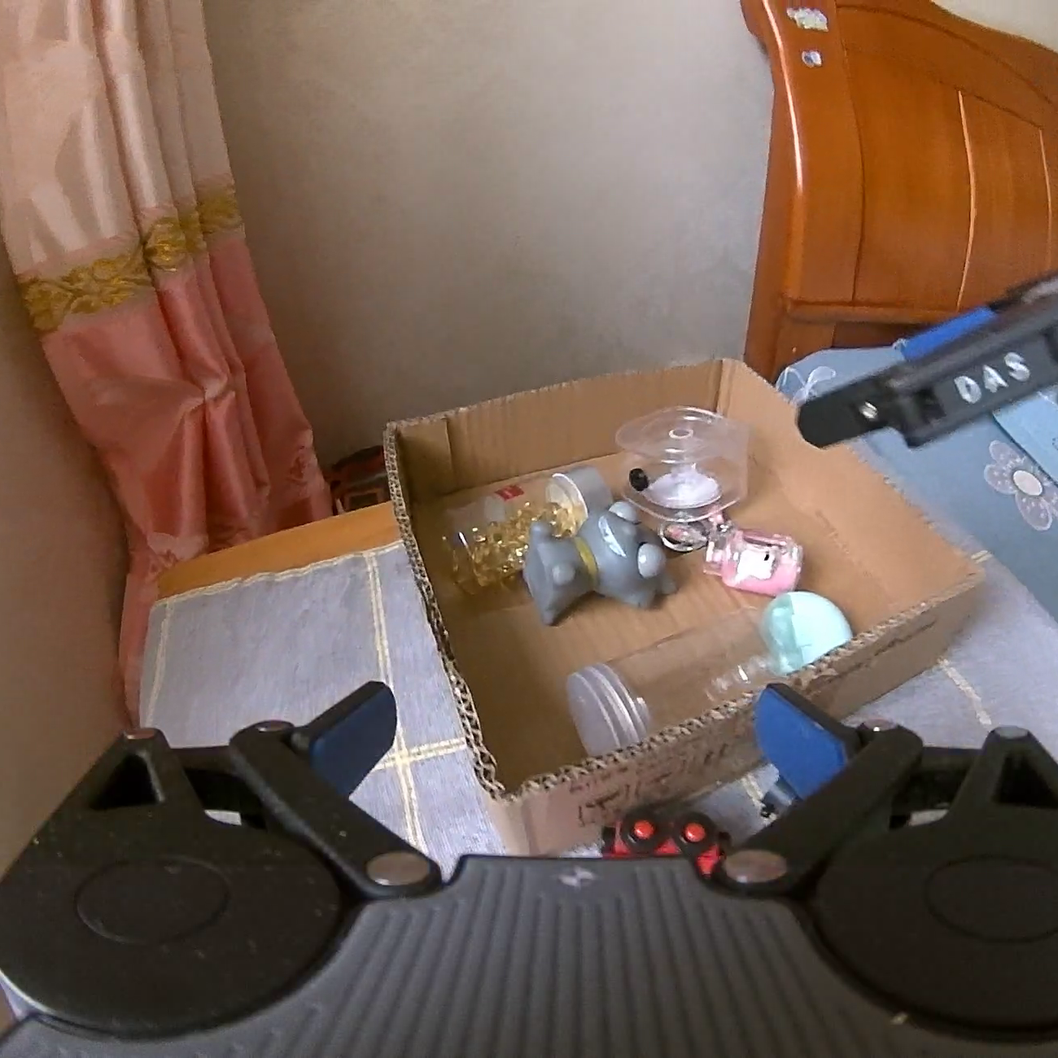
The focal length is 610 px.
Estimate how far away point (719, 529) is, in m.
0.322
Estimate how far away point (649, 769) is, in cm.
20.6
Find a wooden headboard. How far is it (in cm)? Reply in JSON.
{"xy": [950, 204], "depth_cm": 69.8}
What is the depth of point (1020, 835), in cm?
5.4
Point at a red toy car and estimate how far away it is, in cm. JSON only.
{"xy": [657, 838], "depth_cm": 21.7}
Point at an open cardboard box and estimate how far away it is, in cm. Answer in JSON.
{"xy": [892, 644], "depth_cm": 23.9}
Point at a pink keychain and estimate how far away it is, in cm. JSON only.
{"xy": [749, 561], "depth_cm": 31.2}
